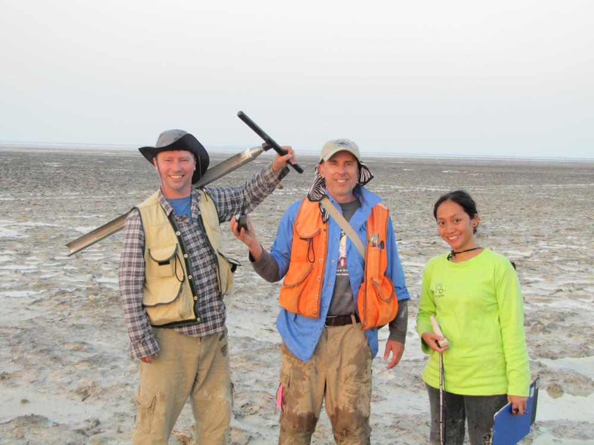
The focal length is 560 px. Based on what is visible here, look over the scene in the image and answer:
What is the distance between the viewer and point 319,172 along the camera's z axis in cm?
340

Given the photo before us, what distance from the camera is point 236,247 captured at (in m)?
10.2

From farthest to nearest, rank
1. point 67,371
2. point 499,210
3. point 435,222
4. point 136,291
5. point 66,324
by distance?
1. point 499,210
2. point 435,222
3. point 66,324
4. point 67,371
5. point 136,291

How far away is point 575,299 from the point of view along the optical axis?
7.31 meters

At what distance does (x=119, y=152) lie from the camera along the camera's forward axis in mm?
71000

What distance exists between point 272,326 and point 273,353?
78 centimetres

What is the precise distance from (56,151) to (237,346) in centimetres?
6312

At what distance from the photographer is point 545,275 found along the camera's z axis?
28.0ft

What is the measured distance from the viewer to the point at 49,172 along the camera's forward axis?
84.9 feet

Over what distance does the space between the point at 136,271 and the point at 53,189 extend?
17.1 meters

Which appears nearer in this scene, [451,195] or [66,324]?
[451,195]

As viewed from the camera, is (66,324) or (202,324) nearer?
(202,324)

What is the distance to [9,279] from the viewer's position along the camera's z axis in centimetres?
765

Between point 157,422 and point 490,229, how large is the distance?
10.9 m

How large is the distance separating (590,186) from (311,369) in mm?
29647

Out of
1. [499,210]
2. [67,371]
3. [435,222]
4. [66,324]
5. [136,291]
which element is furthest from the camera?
[499,210]

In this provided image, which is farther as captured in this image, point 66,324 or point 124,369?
point 66,324

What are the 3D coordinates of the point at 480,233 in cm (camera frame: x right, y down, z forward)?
(393, 23, 1196)

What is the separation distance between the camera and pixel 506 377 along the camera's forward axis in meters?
3.04

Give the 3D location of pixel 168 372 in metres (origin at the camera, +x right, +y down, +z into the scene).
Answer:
(-0.71, 0.84, 3.12)

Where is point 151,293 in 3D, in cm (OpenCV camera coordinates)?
(-80, 39, 308)

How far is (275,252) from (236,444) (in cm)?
146

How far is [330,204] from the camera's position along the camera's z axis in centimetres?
328
